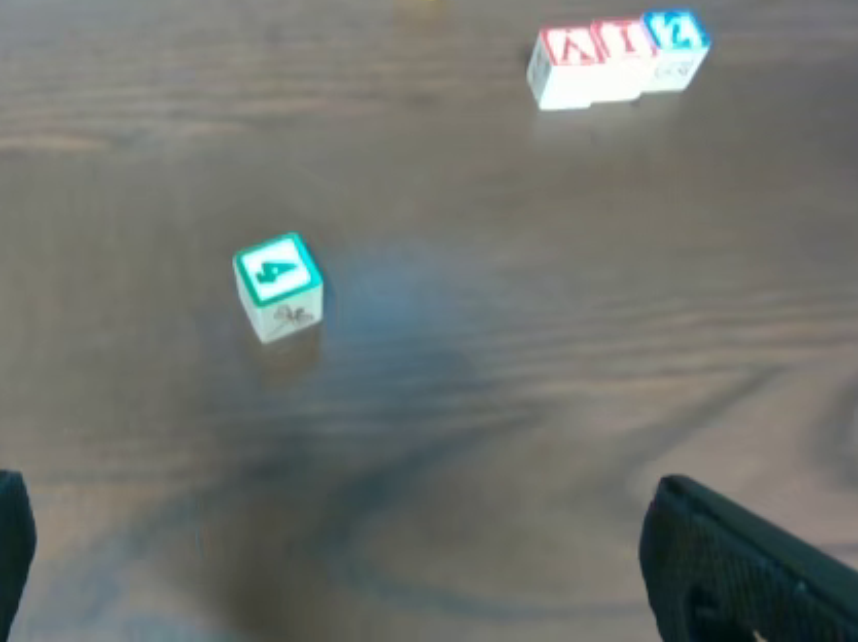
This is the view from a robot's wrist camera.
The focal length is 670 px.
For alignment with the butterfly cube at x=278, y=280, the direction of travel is left.
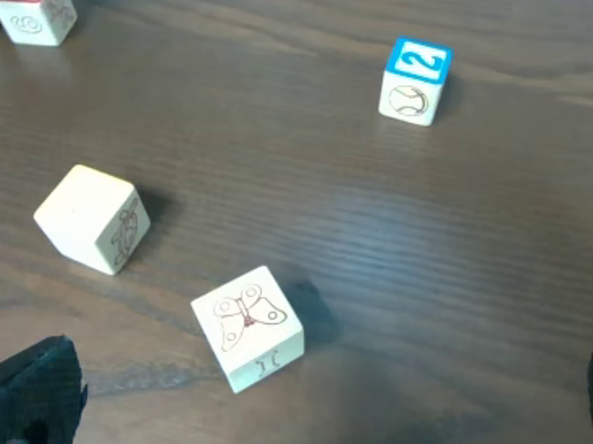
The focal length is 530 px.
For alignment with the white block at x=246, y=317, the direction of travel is left.
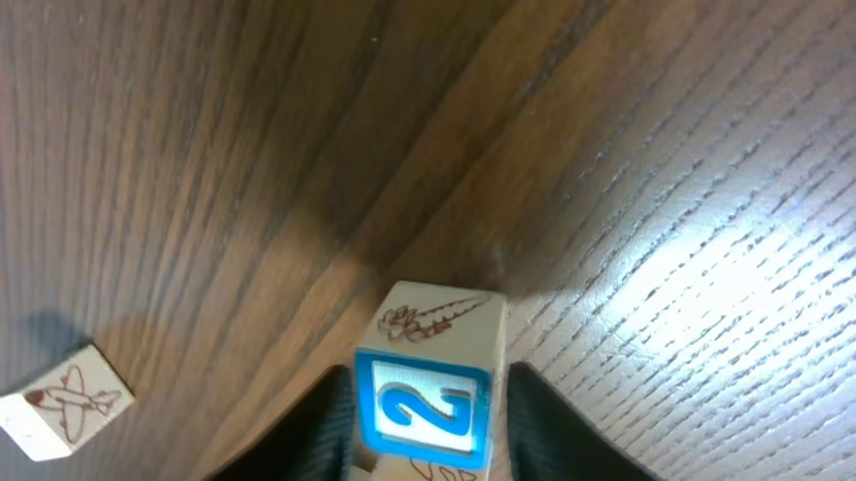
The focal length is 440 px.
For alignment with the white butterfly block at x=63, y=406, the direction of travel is left.
